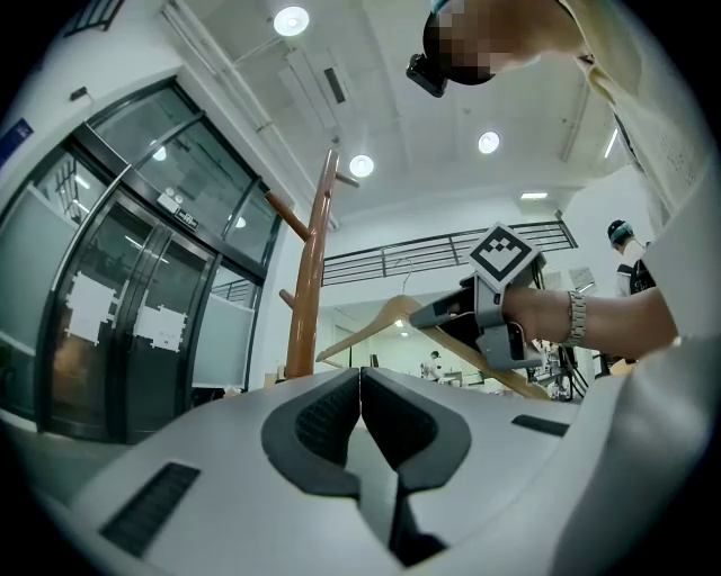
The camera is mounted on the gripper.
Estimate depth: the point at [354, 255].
That's 4.530m.
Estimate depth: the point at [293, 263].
That's 3.640m.
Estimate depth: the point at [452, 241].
That's 3.758m.
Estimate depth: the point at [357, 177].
That's 4.350m.
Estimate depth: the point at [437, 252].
That's 3.728m.
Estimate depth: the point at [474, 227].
That's 3.754m.
